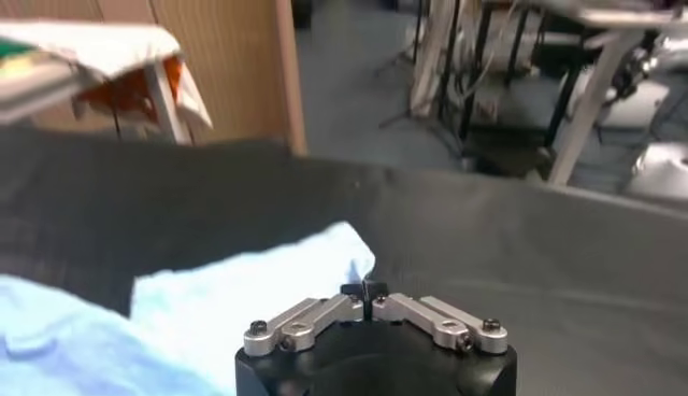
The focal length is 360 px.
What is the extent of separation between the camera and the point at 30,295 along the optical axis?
0.789 feet

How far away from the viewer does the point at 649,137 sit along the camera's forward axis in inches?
84.52

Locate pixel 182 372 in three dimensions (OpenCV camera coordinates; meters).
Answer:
(-0.091, 0.093, 0.194)

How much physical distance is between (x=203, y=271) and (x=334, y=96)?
103.32 inches

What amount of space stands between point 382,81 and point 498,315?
9.734 ft

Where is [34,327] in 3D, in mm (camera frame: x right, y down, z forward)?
(-196, 78, 221)

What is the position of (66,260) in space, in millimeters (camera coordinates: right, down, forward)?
(-220, 45, 275)

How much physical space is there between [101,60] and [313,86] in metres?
2.24

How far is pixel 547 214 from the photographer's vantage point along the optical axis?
12.32 inches

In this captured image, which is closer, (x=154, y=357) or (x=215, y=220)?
(x=154, y=357)

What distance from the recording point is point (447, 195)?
336 mm

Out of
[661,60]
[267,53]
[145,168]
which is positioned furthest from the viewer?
[267,53]

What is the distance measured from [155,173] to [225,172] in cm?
7.4

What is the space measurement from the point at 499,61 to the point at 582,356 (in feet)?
11.48

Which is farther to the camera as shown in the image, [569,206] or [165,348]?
[569,206]

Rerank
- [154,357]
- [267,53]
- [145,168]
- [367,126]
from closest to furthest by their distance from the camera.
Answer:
[154,357] → [145,168] → [267,53] → [367,126]

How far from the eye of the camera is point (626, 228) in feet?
0.98

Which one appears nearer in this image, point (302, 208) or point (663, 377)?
point (663, 377)

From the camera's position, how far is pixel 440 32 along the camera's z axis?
2.04 metres

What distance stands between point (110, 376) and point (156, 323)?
38 millimetres

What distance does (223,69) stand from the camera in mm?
1659

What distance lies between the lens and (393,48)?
369.8cm

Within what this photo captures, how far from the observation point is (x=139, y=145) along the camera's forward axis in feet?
1.36
